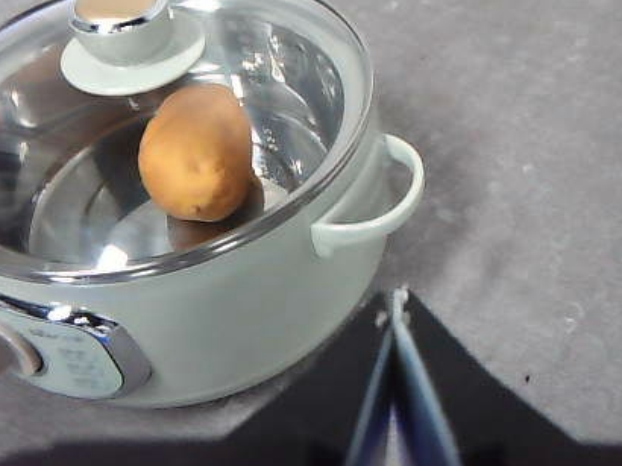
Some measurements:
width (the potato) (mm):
63
